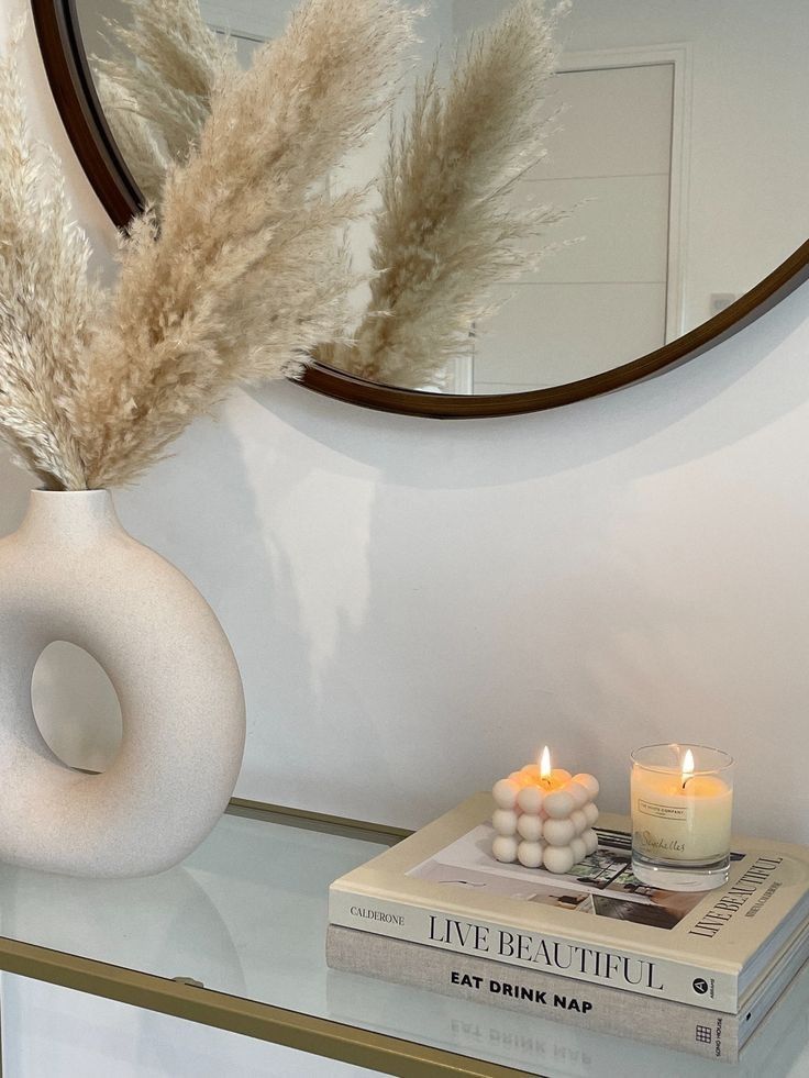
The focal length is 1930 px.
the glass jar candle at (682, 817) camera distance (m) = 1.16
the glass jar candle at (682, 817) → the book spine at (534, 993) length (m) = 0.14
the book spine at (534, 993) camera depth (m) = 1.11
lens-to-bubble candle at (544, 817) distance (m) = 1.20
